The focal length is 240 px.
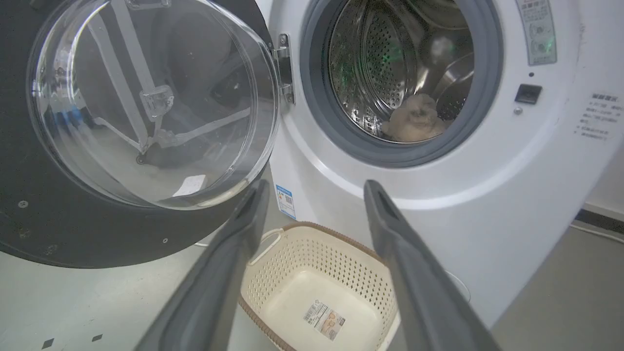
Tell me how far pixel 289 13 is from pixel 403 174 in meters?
0.372

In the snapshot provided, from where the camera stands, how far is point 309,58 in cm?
46.3

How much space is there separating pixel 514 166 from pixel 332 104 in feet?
1.149

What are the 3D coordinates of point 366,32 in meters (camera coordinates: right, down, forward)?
(0.176, -0.444, 0.736)

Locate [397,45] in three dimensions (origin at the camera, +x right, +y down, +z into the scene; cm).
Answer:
(25.6, -38.2, 69.6)

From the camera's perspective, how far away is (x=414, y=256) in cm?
7.2

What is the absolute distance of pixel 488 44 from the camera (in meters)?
0.278

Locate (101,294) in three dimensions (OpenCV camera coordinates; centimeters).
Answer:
(-57.1, 32.8, 62.3)

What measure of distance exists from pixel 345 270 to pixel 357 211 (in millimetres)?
148

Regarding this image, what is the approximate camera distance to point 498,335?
47.9cm

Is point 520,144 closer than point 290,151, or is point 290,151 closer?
point 520,144

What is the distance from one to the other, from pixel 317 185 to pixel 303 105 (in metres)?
0.199

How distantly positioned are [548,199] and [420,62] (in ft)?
1.709

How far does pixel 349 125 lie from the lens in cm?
54.5

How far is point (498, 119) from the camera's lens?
30.9 cm

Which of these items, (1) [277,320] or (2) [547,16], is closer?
(2) [547,16]

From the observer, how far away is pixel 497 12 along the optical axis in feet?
0.859

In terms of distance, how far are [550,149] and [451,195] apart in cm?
14.9

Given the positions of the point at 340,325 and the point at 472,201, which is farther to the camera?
the point at 340,325

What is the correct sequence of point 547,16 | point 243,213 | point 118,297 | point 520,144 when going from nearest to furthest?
point 243,213 < point 547,16 < point 520,144 < point 118,297

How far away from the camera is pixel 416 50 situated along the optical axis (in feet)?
2.197

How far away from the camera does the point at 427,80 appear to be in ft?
2.250

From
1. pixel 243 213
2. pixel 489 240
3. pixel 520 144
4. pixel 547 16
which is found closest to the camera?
pixel 243 213
